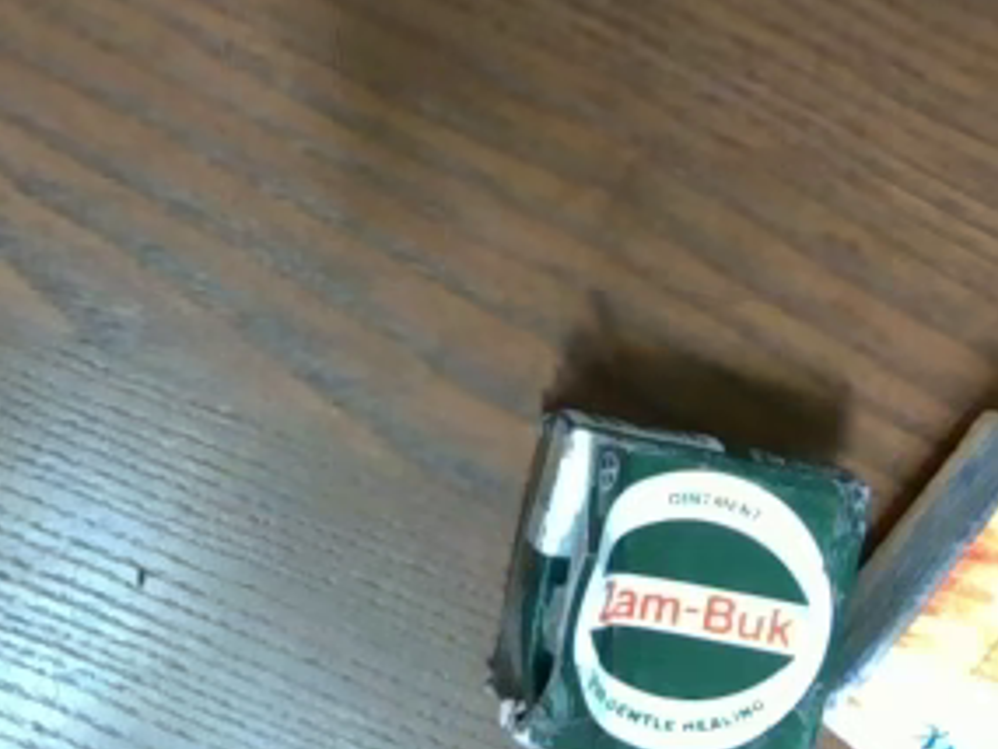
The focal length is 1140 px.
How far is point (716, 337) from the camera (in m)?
0.243
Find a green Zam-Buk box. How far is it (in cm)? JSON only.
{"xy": [691, 540], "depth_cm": 21.4}
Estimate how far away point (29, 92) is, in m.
0.229
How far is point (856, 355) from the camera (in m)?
0.246
